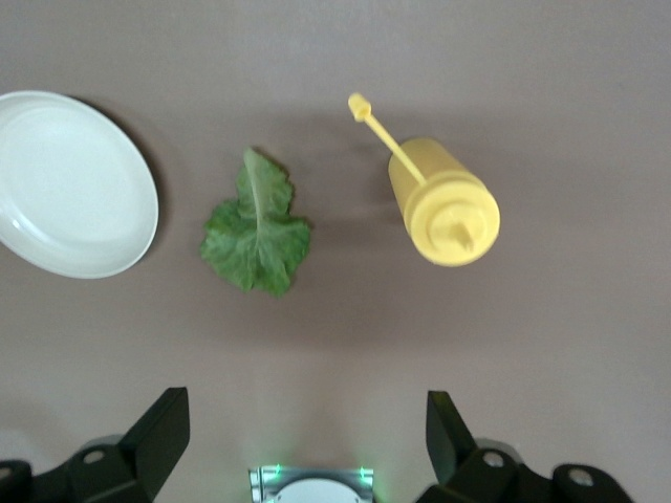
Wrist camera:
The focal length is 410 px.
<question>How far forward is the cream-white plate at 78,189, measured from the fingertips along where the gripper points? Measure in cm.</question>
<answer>About 28.8 centimeters, forward only.</answer>
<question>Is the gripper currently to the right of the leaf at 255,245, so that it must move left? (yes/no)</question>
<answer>yes</answer>
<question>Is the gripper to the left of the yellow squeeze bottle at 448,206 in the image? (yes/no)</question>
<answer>yes</answer>
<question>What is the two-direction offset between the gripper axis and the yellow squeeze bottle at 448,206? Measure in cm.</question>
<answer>Go 8.4 centimeters right and 7.8 centimeters up.</answer>
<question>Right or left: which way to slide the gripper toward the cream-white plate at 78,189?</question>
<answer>Left!</answer>
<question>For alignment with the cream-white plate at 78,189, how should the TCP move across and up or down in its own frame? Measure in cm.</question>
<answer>Go 26.9 centimeters left and 9.7 centimeters up.</answer>
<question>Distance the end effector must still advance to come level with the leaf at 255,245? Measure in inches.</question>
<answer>11.4 inches from the fingertips.</answer>
